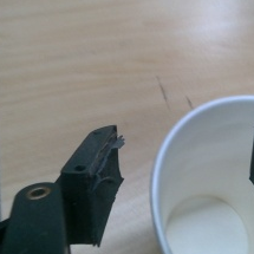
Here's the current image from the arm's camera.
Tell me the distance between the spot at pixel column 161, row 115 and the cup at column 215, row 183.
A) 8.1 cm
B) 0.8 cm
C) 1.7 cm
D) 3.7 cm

A)

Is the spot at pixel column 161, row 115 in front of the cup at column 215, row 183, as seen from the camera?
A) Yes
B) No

B)

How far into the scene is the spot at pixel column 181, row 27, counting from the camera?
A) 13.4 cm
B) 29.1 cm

B)

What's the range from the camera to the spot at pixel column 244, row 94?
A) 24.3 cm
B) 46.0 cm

A)

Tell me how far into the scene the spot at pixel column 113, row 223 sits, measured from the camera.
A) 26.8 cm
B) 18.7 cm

B)

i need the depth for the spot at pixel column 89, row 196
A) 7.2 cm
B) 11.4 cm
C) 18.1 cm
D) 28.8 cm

A)

